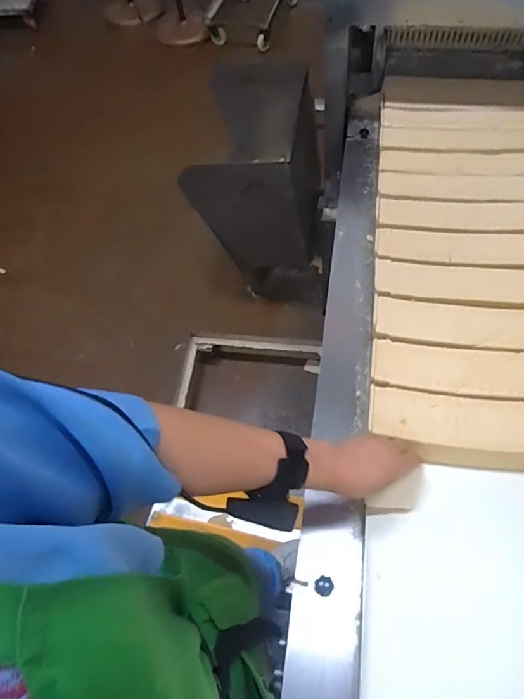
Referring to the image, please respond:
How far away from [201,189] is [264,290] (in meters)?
0.58

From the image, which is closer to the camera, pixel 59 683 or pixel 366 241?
pixel 59 683

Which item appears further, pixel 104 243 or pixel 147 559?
pixel 104 243

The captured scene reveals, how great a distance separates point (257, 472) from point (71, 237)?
191.2 cm

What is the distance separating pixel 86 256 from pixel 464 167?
66.24 inches

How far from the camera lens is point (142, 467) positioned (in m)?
0.32

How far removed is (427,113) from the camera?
0.99 meters

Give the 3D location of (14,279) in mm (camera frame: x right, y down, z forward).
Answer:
(-1096, -312, 2058)

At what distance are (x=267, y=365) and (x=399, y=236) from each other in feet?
3.19

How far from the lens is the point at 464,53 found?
1063 millimetres

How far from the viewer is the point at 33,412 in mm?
257

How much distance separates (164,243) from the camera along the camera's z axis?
2.05m

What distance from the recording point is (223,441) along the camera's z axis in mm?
403

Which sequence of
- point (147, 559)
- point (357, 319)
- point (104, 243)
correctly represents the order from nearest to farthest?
point (147, 559) < point (357, 319) < point (104, 243)

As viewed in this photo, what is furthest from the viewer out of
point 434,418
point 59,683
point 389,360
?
point 389,360

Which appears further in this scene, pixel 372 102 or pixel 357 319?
pixel 372 102

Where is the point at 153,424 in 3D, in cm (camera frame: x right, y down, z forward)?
(-8.5, 6.1, 35.2)

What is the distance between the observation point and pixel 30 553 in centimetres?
19.9

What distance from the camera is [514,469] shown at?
0.55 metres

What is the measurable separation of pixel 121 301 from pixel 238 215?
2.890ft

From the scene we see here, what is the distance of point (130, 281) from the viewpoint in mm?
2070

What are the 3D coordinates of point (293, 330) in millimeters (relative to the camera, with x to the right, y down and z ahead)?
(133, -76, 1765)

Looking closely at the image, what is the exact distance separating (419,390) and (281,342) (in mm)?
1068
